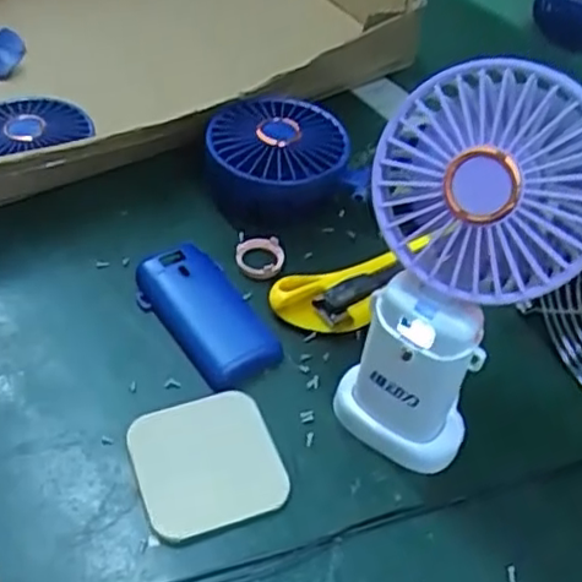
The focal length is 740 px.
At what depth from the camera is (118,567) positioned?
0.32m

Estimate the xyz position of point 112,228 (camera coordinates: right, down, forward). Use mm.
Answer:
(-110, -38, 452)

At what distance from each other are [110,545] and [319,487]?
97 millimetres

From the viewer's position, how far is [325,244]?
464mm

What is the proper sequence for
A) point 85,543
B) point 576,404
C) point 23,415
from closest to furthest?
1. point 85,543
2. point 23,415
3. point 576,404

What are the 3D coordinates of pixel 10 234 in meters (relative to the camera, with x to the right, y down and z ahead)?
(-0.170, -0.034, 0.443)

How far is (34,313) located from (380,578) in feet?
0.73

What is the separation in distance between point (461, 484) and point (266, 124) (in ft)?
0.78

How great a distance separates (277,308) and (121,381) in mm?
92

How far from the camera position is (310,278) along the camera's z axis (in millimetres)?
412

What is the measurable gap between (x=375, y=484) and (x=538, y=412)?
0.10m

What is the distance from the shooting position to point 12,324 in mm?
396

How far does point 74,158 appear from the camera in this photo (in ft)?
1.43

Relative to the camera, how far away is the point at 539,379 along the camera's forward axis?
1.351 feet

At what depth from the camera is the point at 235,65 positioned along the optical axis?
2.812ft

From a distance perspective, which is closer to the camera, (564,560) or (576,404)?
(564,560)

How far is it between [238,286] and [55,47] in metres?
0.45

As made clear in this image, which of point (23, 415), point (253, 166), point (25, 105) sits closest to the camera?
point (23, 415)

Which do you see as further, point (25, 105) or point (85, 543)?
point (25, 105)

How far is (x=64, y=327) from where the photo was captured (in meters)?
0.40

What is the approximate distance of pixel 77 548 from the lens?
32.0 cm

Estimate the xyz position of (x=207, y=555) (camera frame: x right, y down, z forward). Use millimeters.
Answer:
(-36, 113, 323)

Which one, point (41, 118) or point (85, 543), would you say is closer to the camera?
point (85, 543)
